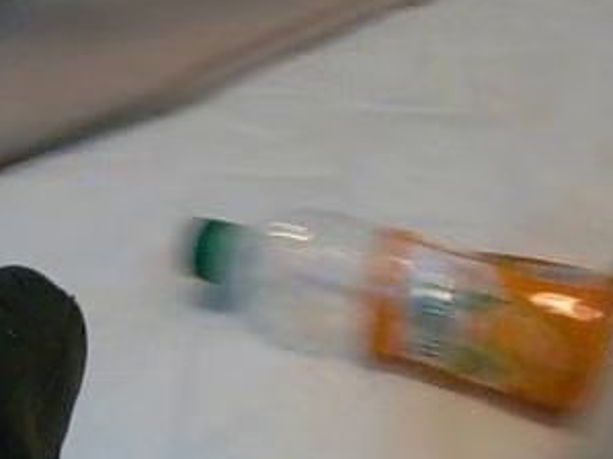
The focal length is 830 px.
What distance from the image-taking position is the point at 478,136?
506mm

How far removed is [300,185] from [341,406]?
15.9 cm

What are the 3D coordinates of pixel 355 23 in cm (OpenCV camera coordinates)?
(3.7, -15.8, 63.7)

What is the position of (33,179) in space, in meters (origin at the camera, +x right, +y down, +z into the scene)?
(-0.154, -0.028, 0.462)

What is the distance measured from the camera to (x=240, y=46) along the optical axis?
57.3 cm

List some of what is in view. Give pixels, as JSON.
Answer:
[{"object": "clear plastic bottle", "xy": [402, 302]}]

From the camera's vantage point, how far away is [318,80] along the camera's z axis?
56.5cm

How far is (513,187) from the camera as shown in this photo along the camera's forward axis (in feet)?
1.51

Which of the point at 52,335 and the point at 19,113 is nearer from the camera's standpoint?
the point at 52,335

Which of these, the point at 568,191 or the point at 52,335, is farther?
the point at 568,191

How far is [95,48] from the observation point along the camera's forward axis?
0.51 meters

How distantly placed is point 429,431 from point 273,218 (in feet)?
0.50

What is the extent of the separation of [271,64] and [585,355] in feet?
1.10

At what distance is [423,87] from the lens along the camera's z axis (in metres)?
0.56

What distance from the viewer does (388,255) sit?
35.7 centimetres

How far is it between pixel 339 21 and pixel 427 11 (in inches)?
3.50

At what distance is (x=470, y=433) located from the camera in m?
0.32

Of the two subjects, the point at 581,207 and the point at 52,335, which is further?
the point at 581,207
